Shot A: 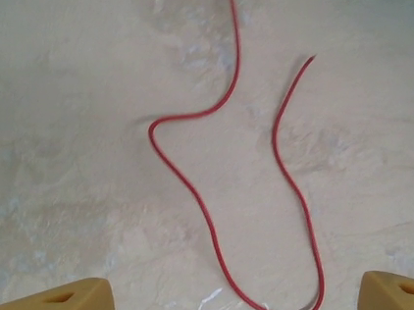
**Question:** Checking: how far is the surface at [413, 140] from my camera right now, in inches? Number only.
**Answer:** 13.3

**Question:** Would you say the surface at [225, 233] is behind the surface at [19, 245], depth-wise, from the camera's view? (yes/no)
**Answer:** yes

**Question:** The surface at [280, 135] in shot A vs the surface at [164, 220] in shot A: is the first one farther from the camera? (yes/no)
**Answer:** yes

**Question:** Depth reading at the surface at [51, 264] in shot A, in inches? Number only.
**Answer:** 8.6

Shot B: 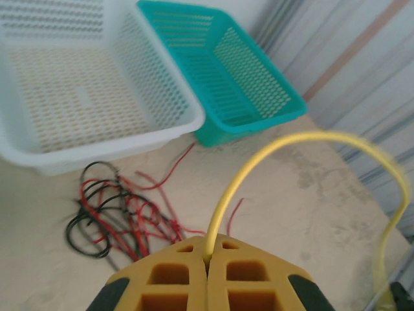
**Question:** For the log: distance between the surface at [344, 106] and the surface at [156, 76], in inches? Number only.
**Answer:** 21.9

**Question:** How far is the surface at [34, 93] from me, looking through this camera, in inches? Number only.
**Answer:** 15.9

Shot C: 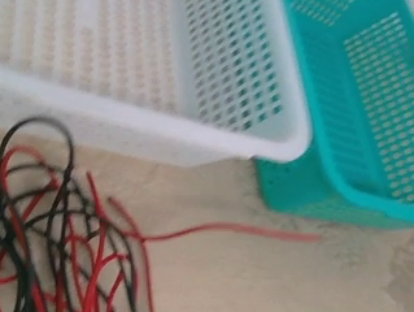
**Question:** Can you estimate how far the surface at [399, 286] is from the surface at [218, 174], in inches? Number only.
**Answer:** 9.6

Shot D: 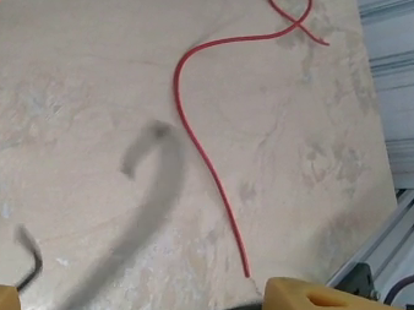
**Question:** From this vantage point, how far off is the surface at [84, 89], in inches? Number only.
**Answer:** 10.6

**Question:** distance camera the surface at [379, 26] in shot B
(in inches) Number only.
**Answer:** 24.2

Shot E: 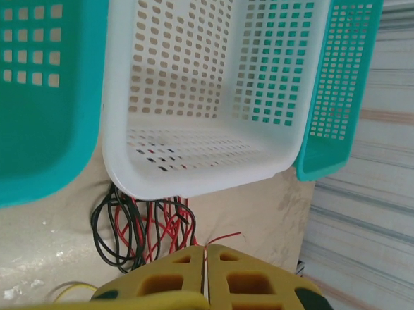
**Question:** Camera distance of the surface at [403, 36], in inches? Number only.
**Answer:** 27.3

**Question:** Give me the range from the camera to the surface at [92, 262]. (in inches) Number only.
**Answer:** 10.7

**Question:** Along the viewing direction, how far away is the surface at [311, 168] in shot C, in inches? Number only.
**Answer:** 15.5

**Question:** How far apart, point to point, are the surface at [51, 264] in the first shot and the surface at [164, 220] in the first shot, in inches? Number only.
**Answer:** 2.7

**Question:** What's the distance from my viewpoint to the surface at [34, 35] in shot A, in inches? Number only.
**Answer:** 9.5

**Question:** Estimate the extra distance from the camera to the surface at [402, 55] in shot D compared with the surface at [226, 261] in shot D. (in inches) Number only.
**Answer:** 12.1

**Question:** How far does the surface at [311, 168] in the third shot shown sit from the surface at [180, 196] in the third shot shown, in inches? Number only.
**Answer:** 4.2

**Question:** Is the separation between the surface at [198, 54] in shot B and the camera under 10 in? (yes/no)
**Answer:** no

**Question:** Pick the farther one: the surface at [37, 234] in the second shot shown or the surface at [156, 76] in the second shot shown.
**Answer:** surface at [156, 76] in the second shot shown

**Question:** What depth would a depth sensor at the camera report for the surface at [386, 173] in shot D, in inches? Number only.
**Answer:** 25.1

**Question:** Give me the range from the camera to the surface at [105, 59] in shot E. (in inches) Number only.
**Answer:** 5.2

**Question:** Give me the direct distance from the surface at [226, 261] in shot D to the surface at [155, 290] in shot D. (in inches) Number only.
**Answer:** 3.1

